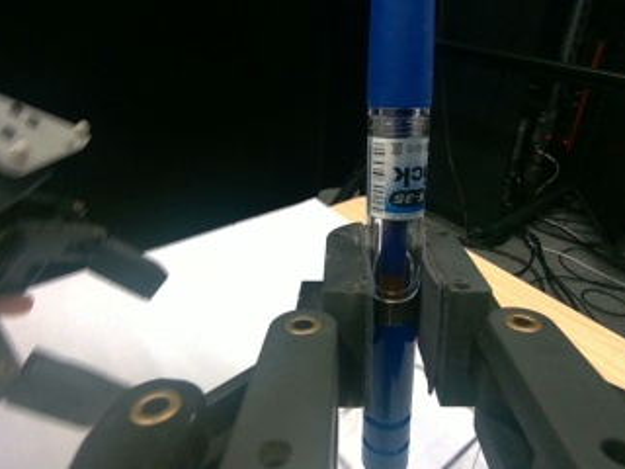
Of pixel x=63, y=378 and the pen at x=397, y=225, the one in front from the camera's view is the pen at x=397, y=225.
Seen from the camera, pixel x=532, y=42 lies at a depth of 1302mm.
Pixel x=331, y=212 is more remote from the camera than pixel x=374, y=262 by 443mm.
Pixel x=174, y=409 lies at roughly 57mm from the camera.
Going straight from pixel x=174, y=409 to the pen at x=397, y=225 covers 53mm.
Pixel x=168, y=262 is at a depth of 444mm.
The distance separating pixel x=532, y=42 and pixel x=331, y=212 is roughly 1185mm.
